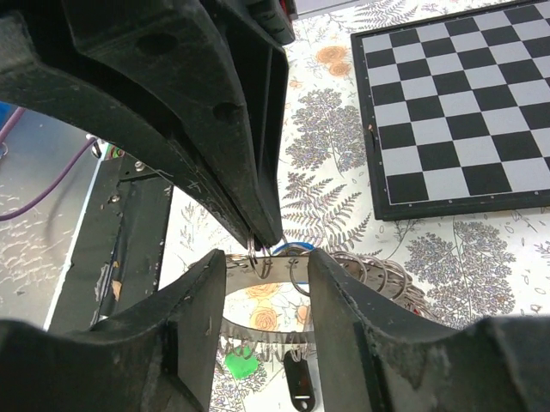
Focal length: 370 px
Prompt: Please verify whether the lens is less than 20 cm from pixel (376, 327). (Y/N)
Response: Y

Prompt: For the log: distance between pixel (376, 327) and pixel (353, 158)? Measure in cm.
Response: ~37.3 cm

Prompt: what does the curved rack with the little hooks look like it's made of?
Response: it looks like a strip of wood with metal hooks on it.

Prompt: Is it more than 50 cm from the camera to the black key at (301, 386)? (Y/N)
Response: N

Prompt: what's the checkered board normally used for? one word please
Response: games

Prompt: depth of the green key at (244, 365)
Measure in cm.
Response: About 32.1 cm from the camera.

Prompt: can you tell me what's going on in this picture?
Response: a black gripper is reaching over a curved rack of small hooks on a plant-patterned tabletop, with a checkered board off to the right.

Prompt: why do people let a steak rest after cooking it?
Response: resting helps the meat hold onto its juices when you cut it.

